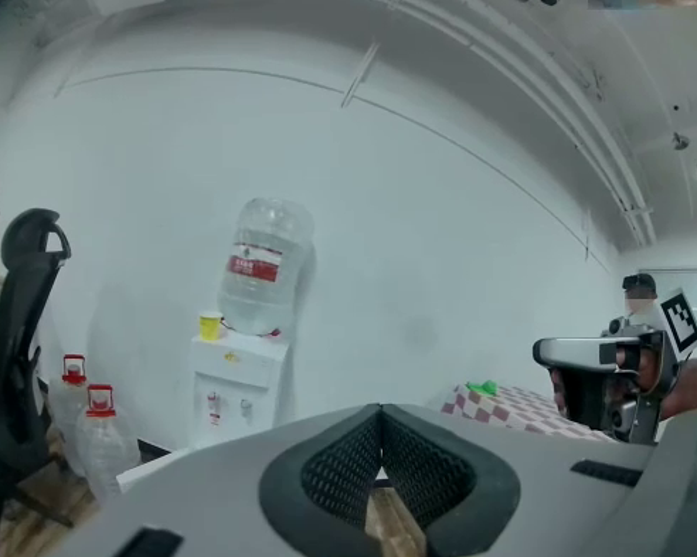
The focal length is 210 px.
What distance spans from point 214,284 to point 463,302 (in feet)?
3.977

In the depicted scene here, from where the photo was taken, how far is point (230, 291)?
2.149 ft

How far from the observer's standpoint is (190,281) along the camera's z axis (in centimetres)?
83.2

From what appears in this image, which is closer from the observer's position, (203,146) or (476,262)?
(203,146)

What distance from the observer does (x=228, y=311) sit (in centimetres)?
66.5

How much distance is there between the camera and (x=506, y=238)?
114.0 centimetres

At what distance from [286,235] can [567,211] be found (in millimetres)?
2320

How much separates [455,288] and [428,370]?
46.1 centimetres

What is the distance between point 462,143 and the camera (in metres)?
1.129

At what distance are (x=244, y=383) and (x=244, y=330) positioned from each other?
6.79 inches

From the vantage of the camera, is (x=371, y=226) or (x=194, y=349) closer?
(x=194, y=349)

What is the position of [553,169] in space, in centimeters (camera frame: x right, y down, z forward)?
(181.3, -107.4, 135.0)

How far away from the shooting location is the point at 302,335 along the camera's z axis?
2.962 feet

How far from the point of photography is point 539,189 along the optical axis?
4.141 ft

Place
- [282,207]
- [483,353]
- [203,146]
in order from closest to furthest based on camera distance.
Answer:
[282,207] → [203,146] → [483,353]

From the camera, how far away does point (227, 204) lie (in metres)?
0.878

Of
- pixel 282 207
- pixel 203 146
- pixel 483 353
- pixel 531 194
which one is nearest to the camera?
pixel 282 207

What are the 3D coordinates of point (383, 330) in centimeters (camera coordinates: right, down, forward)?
(15.9, 24.4, 96.2)

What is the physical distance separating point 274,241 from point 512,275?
1349mm

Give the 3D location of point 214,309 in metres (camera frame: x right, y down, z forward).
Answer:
(-0.572, 0.121, 0.844)

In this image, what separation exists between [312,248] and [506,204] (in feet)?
4.126

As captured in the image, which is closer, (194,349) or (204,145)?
(194,349)

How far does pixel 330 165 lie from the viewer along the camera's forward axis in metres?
0.971
